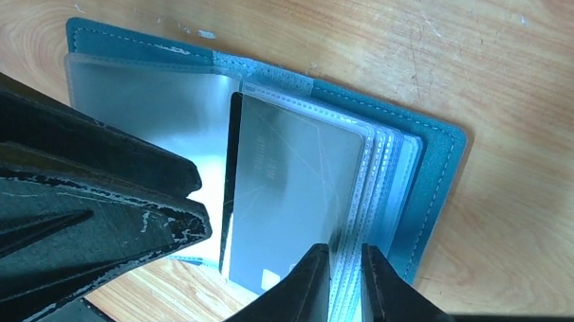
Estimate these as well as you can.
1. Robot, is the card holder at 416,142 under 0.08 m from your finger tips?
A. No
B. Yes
B.
